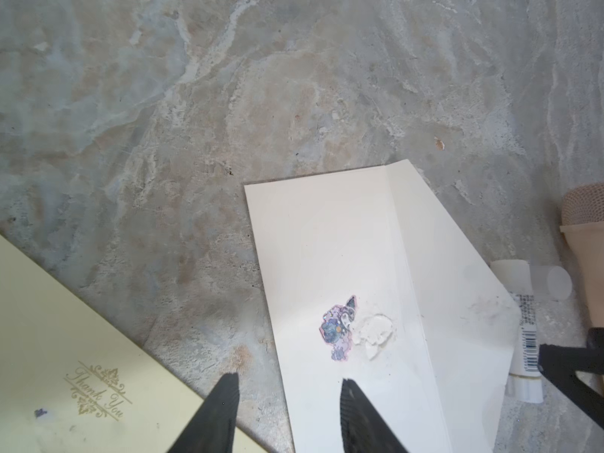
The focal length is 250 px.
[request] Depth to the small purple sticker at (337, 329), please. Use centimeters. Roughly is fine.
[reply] 17 centimetres
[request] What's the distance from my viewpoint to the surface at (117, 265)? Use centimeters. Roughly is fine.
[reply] 14 centimetres
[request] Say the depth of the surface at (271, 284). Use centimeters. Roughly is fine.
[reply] 17 centimetres
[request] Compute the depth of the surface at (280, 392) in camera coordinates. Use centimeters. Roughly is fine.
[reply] 16 centimetres
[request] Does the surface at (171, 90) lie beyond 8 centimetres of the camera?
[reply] Yes
